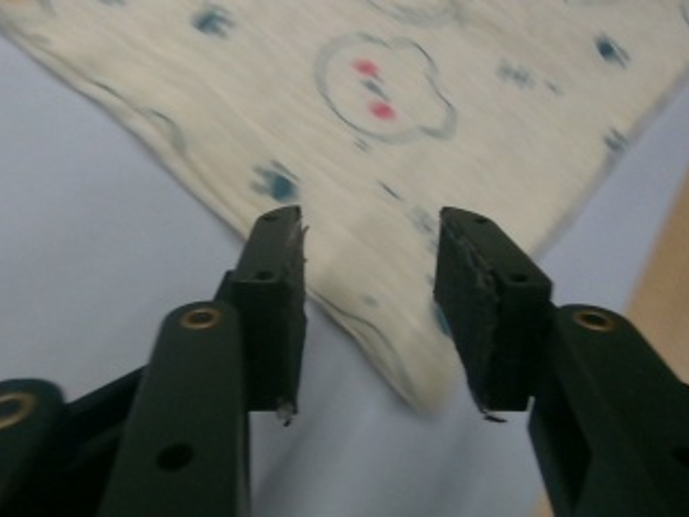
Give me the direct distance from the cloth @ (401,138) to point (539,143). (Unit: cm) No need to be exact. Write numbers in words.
five centimetres
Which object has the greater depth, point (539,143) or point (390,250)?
point (539,143)
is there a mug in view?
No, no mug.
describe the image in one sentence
A black two-jaw gripper is over the corner of a cream cloth printed with a cartoon face and blue marks, lying on a pale bluish-white surface.
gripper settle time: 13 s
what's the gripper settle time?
The gripper settle time is 13 s.
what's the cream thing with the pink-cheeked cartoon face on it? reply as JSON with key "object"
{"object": "cloth"}
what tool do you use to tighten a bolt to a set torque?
A torque wrench.
